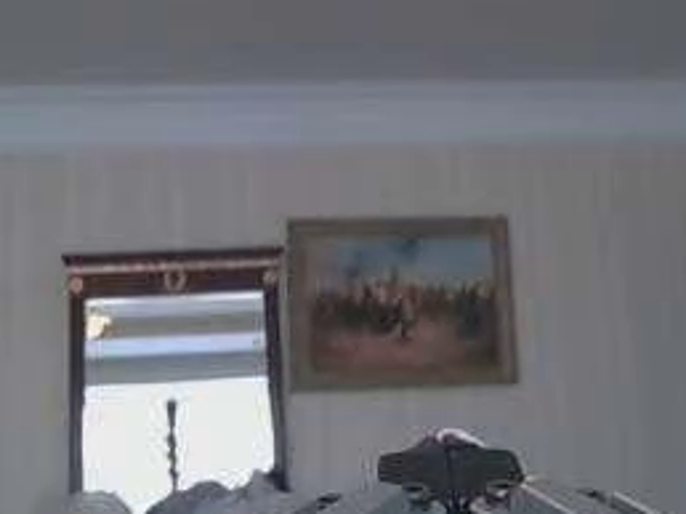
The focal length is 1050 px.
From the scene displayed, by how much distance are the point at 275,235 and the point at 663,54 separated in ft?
5.121

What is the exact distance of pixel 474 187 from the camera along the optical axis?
3888mm

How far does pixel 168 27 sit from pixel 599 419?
2.011 metres

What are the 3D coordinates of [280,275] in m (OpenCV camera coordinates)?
(-0.214, 0.063, 3.694)

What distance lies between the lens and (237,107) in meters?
3.854

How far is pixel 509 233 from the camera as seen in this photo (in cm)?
385.6

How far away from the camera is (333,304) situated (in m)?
3.713

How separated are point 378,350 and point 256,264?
0.522 m

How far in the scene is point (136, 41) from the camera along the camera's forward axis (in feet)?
11.115

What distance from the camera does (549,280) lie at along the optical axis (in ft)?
12.595

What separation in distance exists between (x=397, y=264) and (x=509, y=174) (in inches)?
22.17

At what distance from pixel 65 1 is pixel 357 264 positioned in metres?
1.342

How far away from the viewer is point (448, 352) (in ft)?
12.235

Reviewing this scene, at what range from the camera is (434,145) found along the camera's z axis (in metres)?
3.909

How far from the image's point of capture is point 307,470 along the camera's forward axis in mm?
3592

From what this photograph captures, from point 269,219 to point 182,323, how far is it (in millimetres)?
488

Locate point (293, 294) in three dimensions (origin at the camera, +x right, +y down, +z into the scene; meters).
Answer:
(-0.168, 0.129, 3.704)

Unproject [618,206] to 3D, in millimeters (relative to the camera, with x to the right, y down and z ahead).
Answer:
(1047, -193, 3937)
